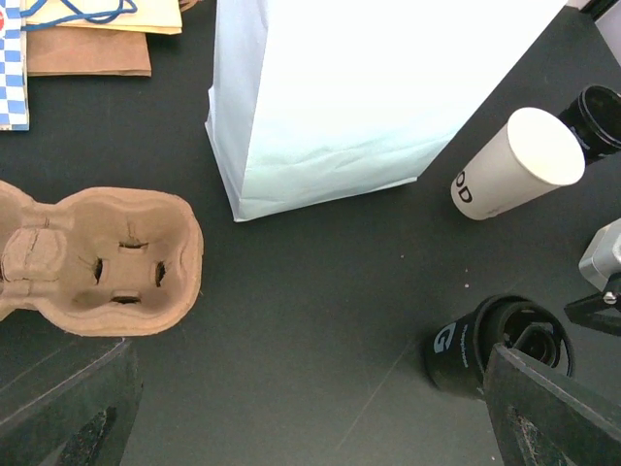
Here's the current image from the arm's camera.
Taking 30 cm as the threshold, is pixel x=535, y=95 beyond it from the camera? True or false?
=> true
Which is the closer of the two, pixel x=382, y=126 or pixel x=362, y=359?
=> pixel x=382, y=126
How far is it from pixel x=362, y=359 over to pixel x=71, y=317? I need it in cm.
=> 23.3 cm
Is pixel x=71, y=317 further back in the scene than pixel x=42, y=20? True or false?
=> false
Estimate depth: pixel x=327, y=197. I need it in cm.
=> 37.3 cm
